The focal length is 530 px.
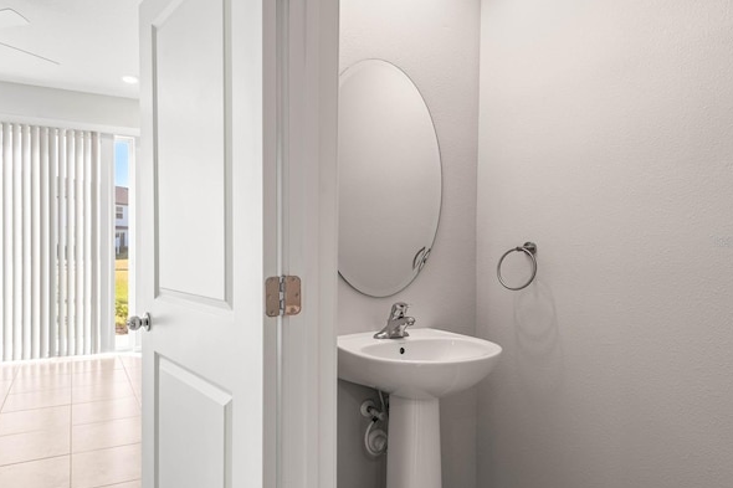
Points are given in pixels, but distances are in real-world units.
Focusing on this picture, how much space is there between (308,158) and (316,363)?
1.47ft

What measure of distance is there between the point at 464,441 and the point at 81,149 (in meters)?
4.83

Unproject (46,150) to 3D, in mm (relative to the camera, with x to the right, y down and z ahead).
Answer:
(-3099, -903, 5112)

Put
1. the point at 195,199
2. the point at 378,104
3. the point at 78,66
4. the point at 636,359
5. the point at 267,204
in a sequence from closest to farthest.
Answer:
1. the point at 267,204
2. the point at 195,199
3. the point at 636,359
4. the point at 378,104
5. the point at 78,66

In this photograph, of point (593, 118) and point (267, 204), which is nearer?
point (267, 204)

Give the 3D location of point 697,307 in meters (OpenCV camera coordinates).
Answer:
(0.94, 0.18, 1.52)

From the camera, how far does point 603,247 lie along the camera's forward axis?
1.76 m

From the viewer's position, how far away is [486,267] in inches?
86.7

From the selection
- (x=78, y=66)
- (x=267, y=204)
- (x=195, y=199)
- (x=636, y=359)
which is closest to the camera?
(x=267, y=204)

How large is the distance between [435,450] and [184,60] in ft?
4.76

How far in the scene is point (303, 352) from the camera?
45.0 inches

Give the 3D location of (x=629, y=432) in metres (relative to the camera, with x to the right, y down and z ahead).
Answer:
(0.83, 0.60, 1.69)

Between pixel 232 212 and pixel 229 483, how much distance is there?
63cm

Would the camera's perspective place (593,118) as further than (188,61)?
Yes

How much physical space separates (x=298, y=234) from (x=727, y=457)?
4.31ft

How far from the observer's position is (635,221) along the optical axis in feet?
5.47

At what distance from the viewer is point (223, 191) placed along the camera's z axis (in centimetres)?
125

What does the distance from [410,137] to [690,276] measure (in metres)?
1.05

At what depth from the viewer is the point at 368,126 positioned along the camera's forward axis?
1.97m

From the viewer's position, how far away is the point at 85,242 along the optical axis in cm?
532

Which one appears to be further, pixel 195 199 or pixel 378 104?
pixel 378 104

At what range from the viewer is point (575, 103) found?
1.85 metres

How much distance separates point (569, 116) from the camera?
187cm
